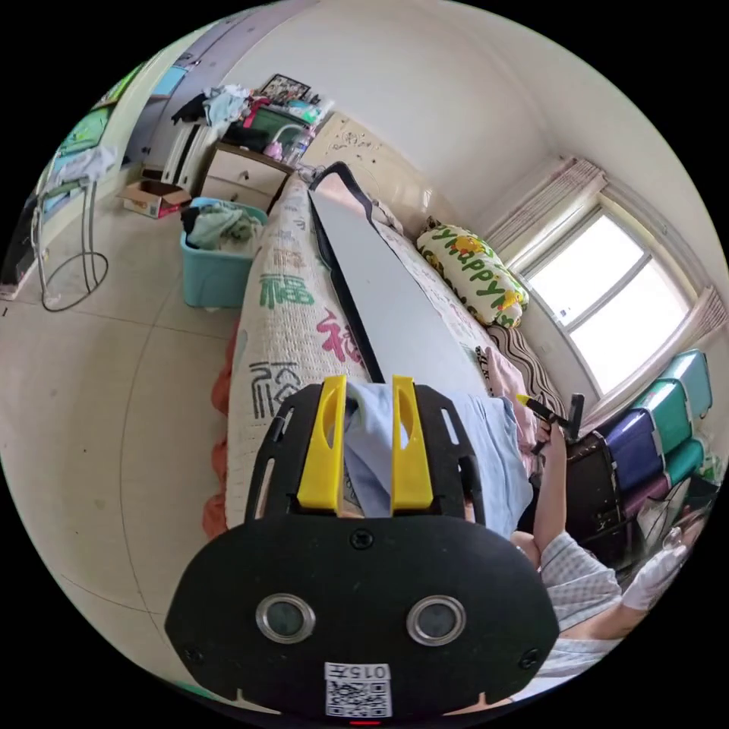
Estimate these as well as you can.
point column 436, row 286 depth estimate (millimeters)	1238
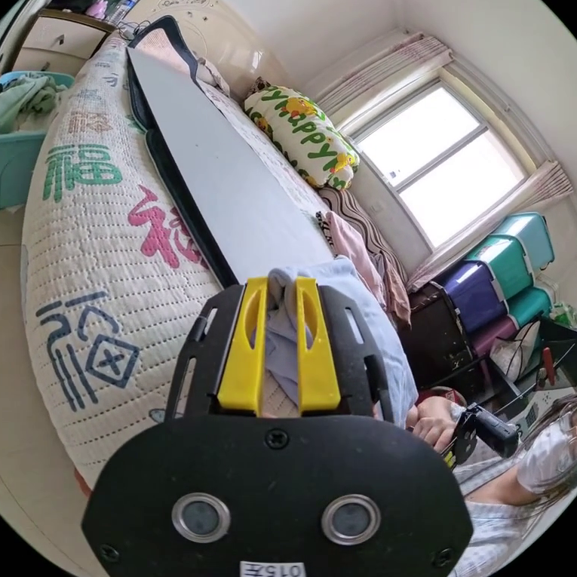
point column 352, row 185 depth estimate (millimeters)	1960
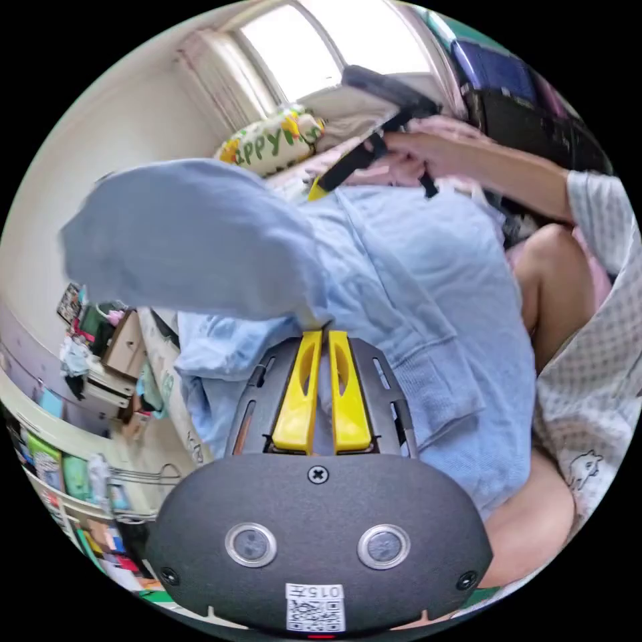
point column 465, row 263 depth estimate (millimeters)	210
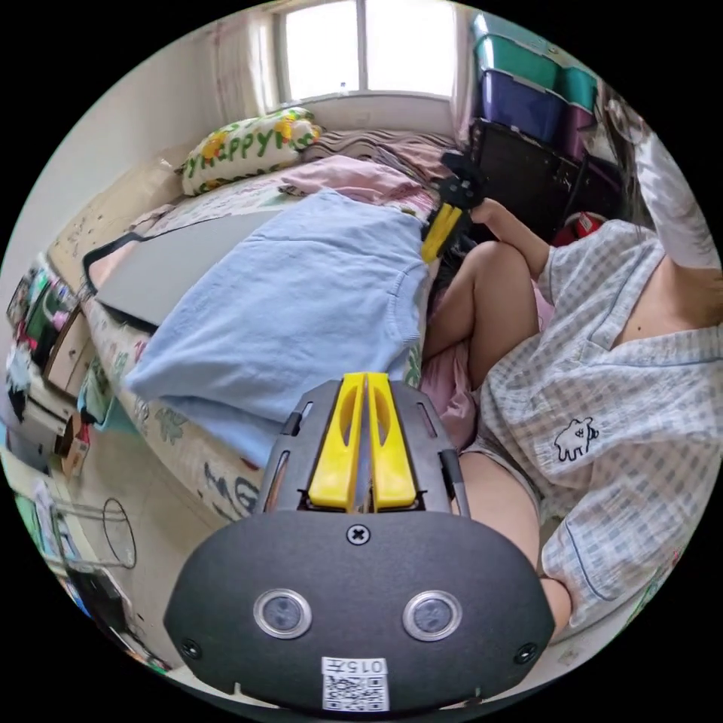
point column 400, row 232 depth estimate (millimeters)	396
